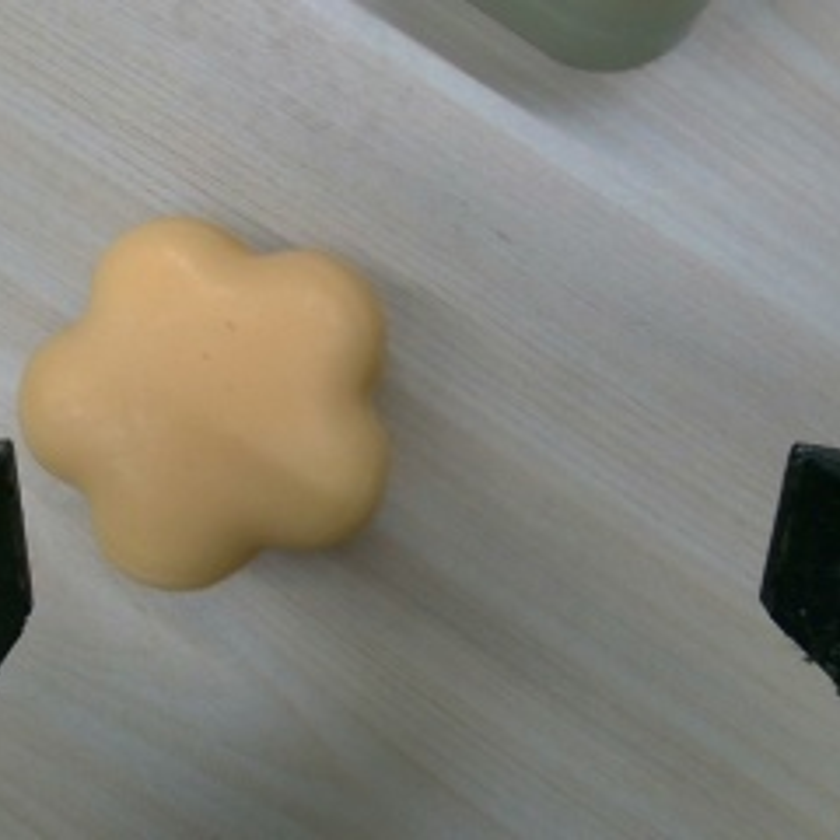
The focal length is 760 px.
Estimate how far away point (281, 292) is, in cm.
12.9
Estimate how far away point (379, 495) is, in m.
0.131
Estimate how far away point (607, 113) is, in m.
0.157
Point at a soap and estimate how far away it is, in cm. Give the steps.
Pixel: (211, 400)
Opposite edges: (197, 221), (207, 585)
Size in the image = √((207 − 197)² + (585 − 221)²) = 364 px
Physical size ≈ 6.4 cm
Depth = focal length × physical size ÷ size in the image = 760 × 6.4 ÷ 364 = 13.4 cm
